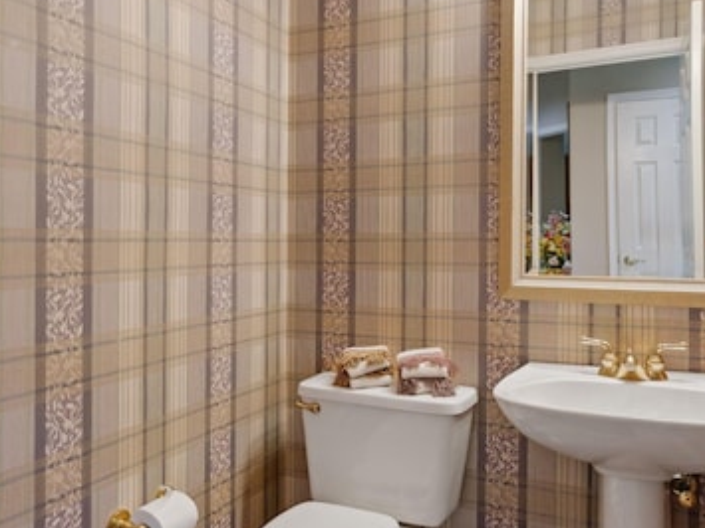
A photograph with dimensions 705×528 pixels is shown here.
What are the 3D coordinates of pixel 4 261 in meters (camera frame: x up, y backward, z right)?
(0.01, -1.16, -0.65)

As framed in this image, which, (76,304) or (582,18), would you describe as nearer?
(76,304)

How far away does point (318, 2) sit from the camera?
1996 millimetres

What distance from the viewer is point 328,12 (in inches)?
78.1

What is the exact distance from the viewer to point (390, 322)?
1.93 meters

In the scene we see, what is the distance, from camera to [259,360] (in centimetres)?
193

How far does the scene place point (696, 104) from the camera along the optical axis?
5.16 ft

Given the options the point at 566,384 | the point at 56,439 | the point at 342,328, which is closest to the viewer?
the point at 56,439

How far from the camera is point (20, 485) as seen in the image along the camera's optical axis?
120cm

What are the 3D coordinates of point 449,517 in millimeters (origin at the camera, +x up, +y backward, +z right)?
(-749, -1866, 289)

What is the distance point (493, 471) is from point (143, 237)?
45.9 inches

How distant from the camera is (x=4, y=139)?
1148 millimetres

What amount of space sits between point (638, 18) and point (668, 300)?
0.75 meters

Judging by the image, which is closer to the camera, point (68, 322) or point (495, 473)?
point (68, 322)

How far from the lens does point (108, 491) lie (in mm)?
1393

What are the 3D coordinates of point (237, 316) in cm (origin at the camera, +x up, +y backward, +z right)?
(-15, -182, -34)

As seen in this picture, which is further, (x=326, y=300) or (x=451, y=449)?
(x=326, y=300)

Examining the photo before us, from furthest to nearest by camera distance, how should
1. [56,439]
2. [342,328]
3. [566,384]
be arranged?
[342,328] > [566,384] > [56,439]

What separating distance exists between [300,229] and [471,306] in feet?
2.02

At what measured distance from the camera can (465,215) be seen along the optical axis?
1.82m

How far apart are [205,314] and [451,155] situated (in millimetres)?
844

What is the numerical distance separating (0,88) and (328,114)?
3.43 ft

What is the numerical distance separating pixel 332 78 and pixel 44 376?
1.24 m
